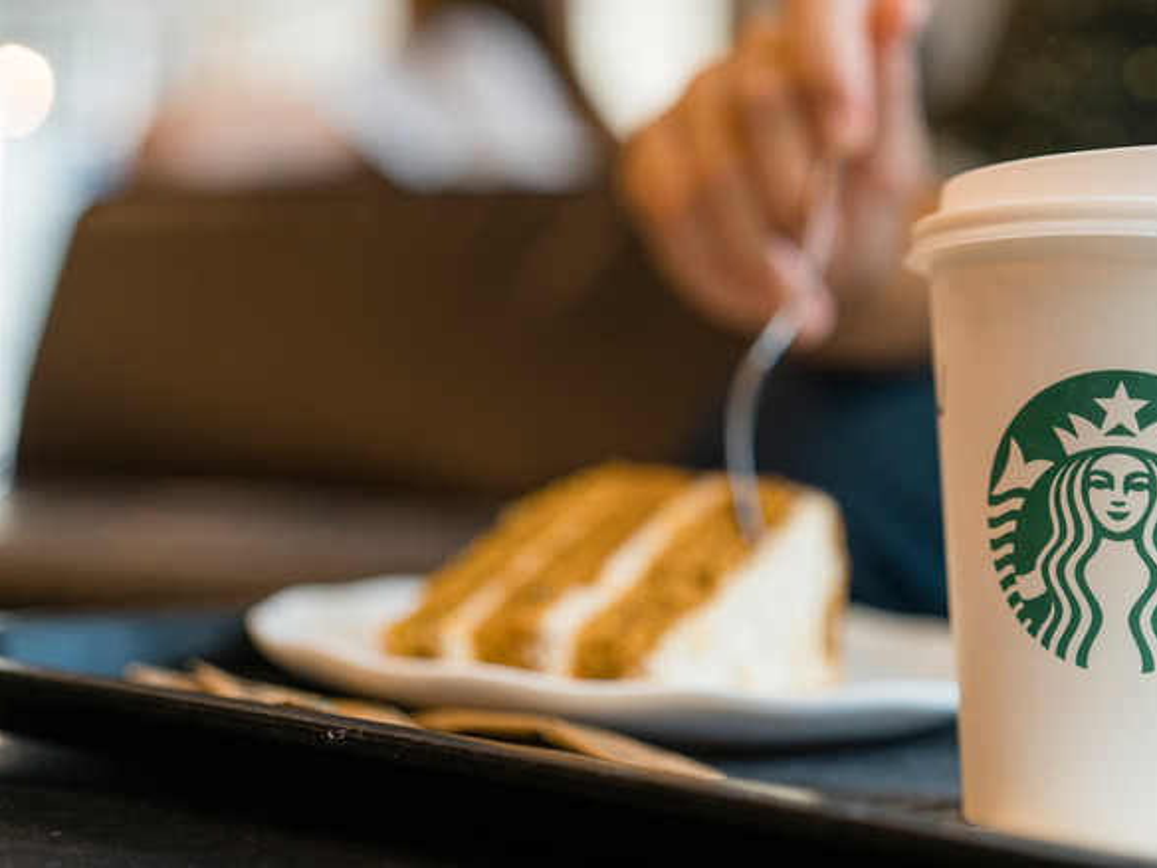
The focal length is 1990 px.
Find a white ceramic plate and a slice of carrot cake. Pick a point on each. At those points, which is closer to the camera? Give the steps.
White ceramic plate: pixel (638, 708), depth ≈ 42.0 cm
Slice of carrot cake: pixel (646, 585), depth ≈ 52.2 cm
Comparison: 42.0 < 52.2
Closer to the camera: white ceramic plate
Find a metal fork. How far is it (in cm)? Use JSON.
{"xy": [775, 345], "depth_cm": 52.2}
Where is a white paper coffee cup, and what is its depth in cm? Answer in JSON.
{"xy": [1152, 478], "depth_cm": 35.0}
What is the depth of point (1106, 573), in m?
0.351
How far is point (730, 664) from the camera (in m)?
0.510
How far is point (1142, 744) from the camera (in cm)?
35.2
